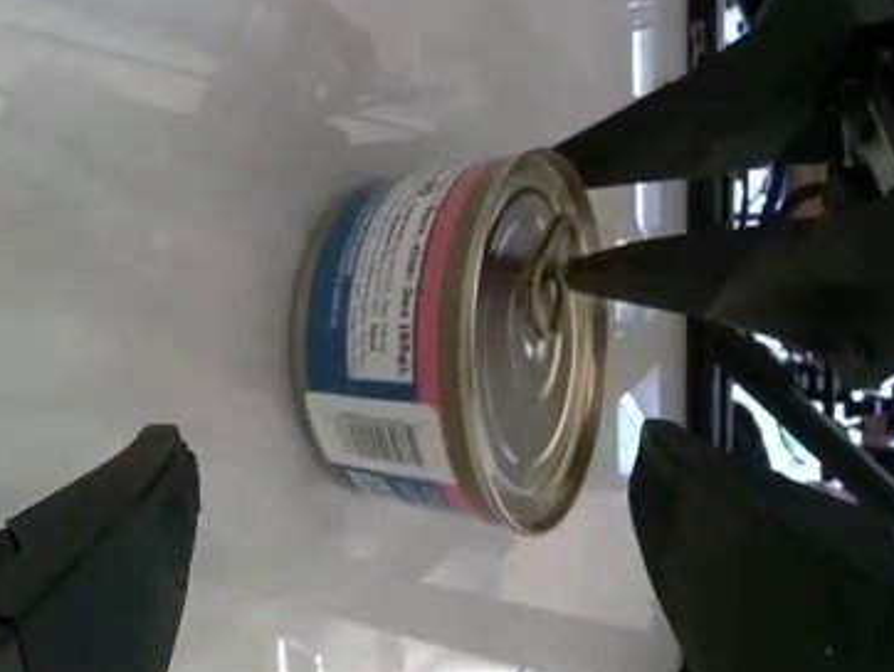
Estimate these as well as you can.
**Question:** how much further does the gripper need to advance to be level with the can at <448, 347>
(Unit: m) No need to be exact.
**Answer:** Close to 0.04m.

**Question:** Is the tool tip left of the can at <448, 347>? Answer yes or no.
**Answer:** Yes.

